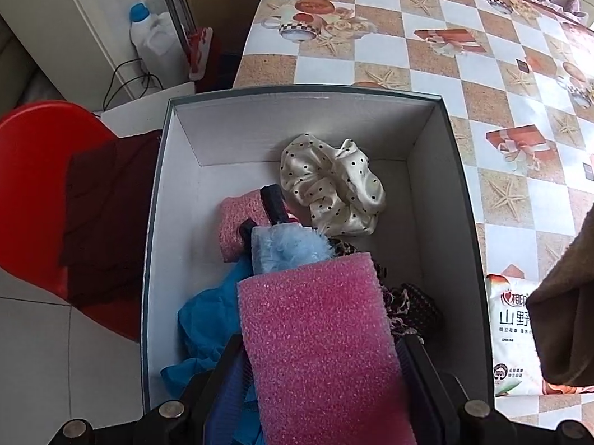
Operator: Applying a synthetic depth-of-field filter focused right near the lens, which would lose more detail, the dotted cream scrunchie or the pink foam block at (323, 373)?
1. the dotted cream scrunchie
2. the pink foam block
Robot: 1
Operator: To make the dotted cream scrunchie as far from the camera as the pink foam block at (323, 373), which way would the dotted cream scrunchie need to move, away from the camera or toward the camera?
1. away from the camera
2. toward the camera
Robot: 2
